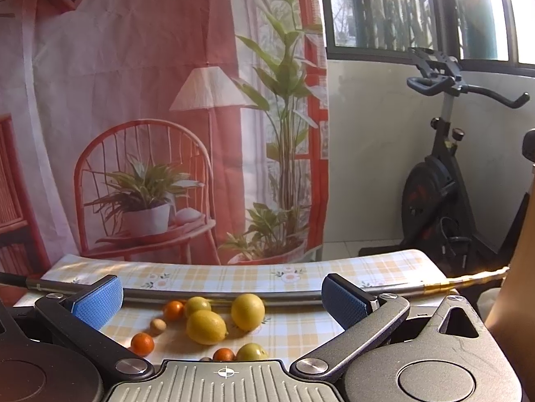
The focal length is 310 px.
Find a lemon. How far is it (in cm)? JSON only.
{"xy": [206, 327], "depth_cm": 43.6}
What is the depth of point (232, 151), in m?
0.94
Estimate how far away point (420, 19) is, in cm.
121.6
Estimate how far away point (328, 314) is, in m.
0.49
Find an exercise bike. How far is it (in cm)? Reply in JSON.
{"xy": [467, 251], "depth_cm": 72.8}
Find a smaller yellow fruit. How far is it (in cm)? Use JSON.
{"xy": [196, 304], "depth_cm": 49.3}
